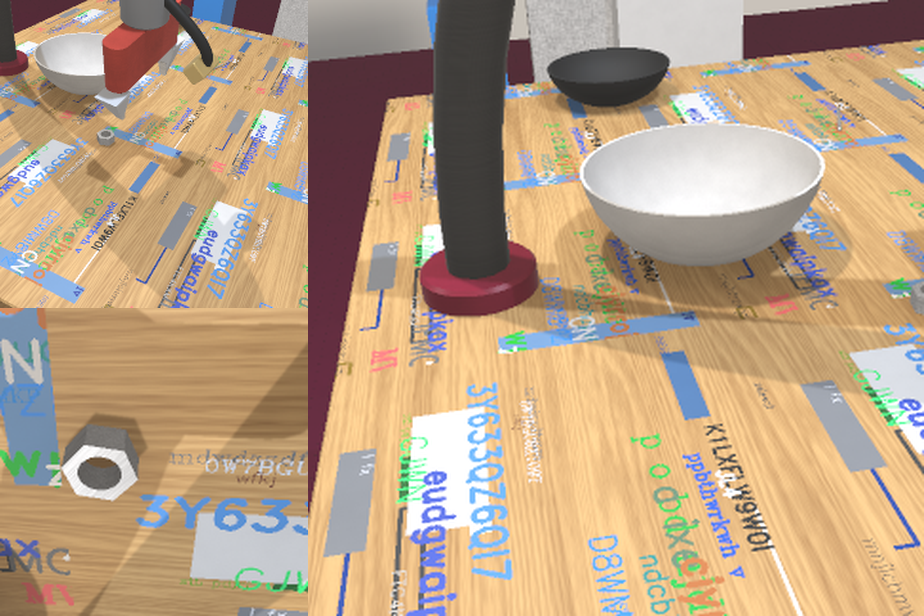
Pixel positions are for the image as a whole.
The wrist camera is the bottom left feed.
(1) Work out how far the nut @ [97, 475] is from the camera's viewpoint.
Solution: 219 millimetres
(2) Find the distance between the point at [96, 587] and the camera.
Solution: 275 millimetres
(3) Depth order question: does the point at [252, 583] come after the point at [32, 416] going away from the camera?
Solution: Yes
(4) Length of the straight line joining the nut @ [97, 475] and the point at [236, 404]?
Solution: 59 millimetres
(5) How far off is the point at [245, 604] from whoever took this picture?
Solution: 280 millimetres
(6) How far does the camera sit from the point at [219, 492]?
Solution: 232 millimetres
